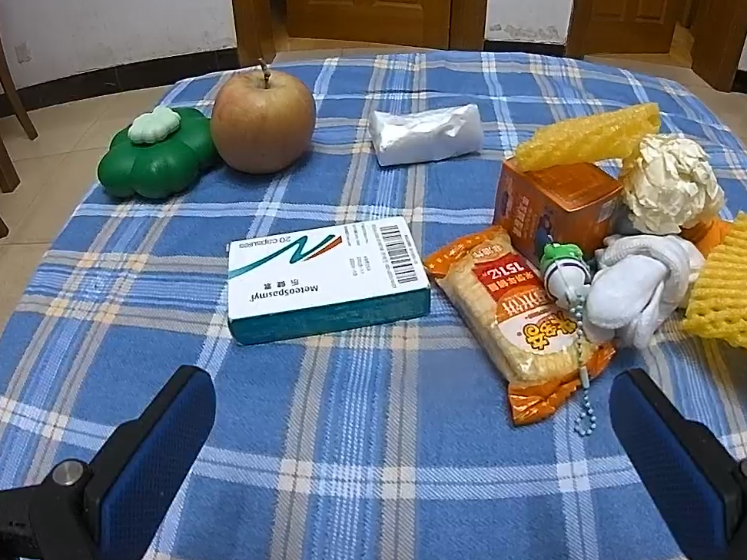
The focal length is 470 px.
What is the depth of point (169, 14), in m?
1.550
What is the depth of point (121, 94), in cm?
170.4
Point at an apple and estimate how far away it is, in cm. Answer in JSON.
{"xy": [260, 109], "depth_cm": 26.2}
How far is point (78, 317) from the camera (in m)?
0.198
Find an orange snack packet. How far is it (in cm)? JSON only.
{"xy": [496, 289], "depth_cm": 20.0}
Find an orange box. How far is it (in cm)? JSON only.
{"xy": [568, 203], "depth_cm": 21.0}
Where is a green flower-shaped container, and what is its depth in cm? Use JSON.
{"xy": [154, 172], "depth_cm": 26.4}
